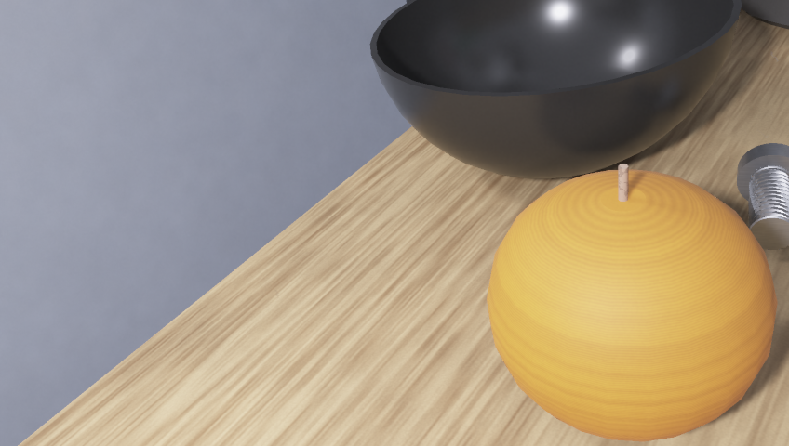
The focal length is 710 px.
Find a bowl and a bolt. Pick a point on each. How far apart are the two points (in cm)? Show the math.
Bowl: at (548, 60), depth ~ 39.9 cm
Bolt: at (767, 193), depth ~ 26.6 cm
Offset across the image ~ 9.6 cm
Depth offset = 39.9 - 26.6 = 13.3 cm
Straight-line distance = sqrt(offset across the image**2 + depth offset**2) = sqrt(9.6**2 + 13.3**2) = 16.4 cm
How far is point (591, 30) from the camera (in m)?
0.391
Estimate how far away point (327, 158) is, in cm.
86.3
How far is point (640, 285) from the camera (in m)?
0.172
